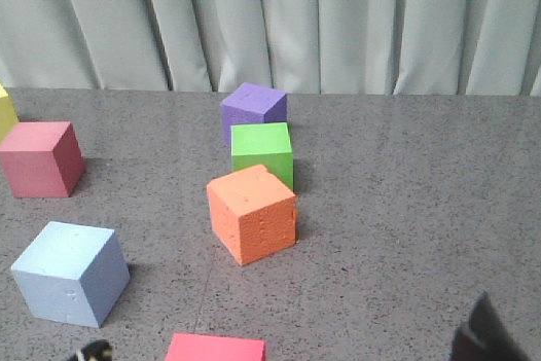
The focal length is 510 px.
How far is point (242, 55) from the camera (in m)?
0.708
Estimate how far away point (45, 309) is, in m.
0.421
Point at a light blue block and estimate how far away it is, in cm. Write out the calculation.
Location: (72, 275)
Edge pixels: (13, 265), (128, 281)
Apparent size = √((128 − 13)² + (281 − 265)²) = 116 px
Real size ≈ 9.4 cm
Distance = focal length × real size / apparent size = 510 × 9.4 / 116 = 41.3 cm
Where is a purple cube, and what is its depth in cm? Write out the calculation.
Location: (254, 103)
Edge pixels: (222, 120), (285, 93)
Apparent size = √((285 − 222)² + (120 − 93)²) = 69 px
Real size ≈ 8.2 cm
Distance = focal length × real size / apparent size = 510 × 8.2 / 69 = 60.6 cm
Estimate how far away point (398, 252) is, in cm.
48.1
